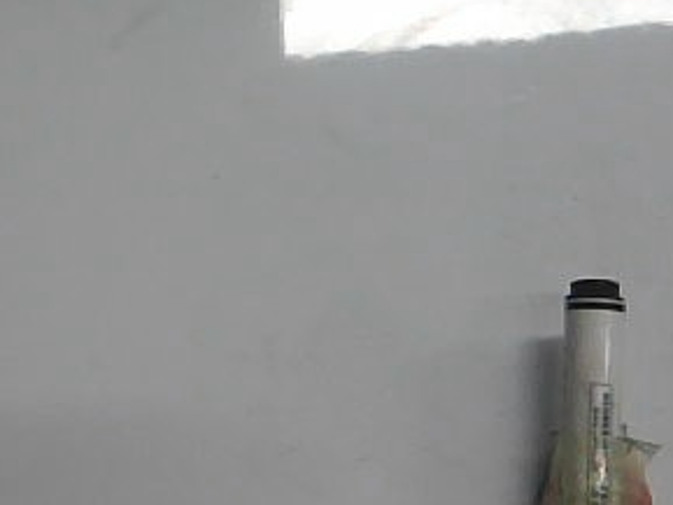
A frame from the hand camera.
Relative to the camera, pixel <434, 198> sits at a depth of 14 inches.
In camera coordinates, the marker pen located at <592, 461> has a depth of 12 inches.
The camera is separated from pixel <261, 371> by 13 inches.
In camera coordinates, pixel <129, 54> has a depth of 14 inches.
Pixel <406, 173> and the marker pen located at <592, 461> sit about 4 inches from each other.
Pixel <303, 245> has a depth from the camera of 14 inches.
